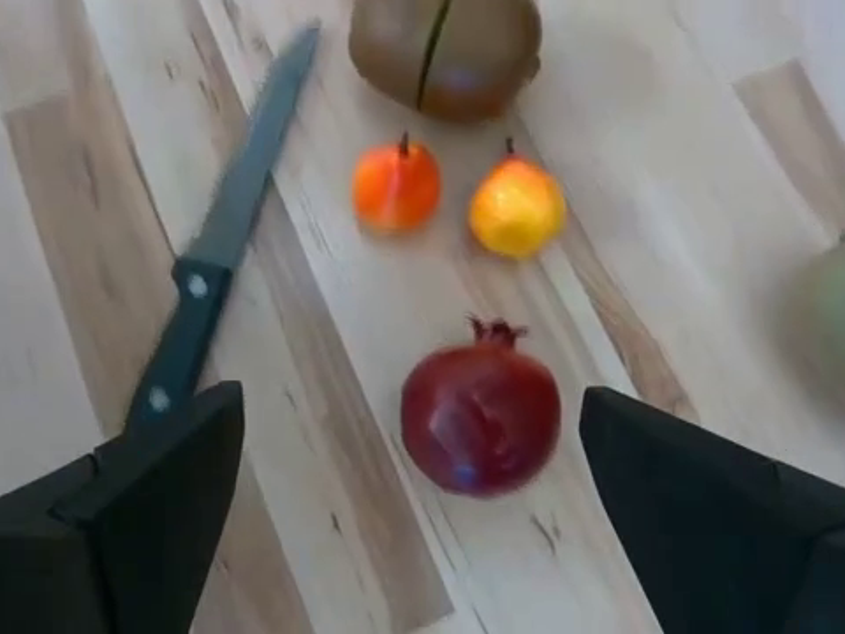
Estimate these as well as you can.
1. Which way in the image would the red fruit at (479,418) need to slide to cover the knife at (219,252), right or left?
Left
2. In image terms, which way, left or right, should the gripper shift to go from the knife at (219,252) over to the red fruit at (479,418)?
Right
